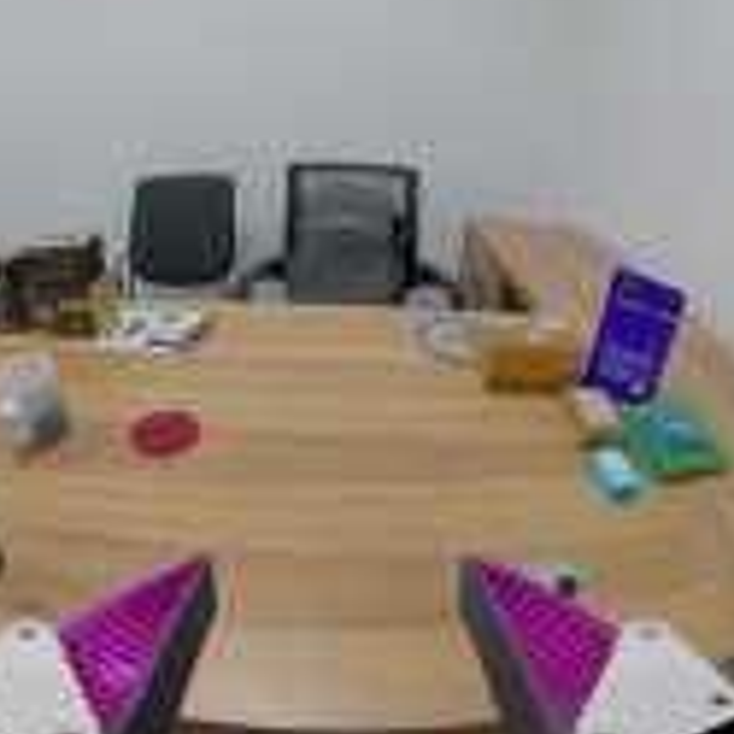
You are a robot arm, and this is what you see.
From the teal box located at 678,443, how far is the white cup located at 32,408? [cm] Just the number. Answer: 83.0
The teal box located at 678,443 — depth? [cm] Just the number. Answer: 59.9
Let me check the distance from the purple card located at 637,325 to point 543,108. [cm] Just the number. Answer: 146.5
